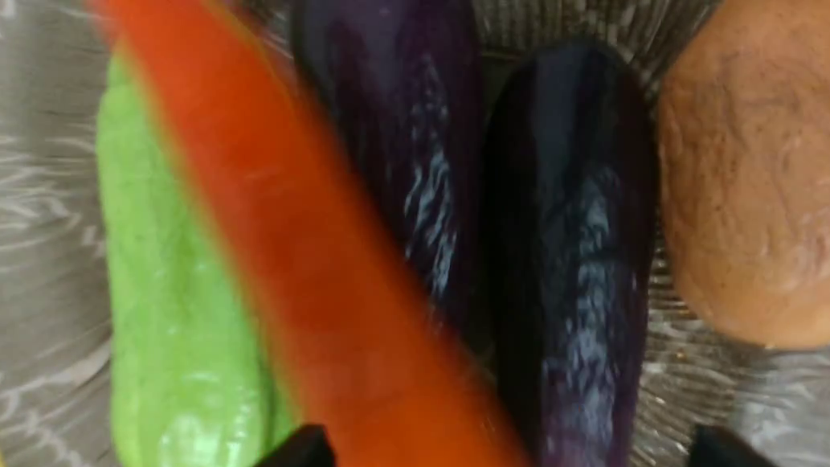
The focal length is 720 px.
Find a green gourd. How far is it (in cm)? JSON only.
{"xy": [200, 416], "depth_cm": 15.9}
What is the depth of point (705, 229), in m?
0.174
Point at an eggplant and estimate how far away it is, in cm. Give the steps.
Location: (571, 167)
Edges: (492, 302), (647, 308)
Span in the image = √((647 - 492)² + (308 - 302)²) = 155 px
Actual span ≈ 3.7 cm
Depth = focal length × actual span / span in the image = 720 × 3.7 / 155 = 17.2 cm
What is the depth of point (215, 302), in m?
0.153
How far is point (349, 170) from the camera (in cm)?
15.7
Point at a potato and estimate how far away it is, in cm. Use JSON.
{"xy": [793, 99], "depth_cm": 16.0}
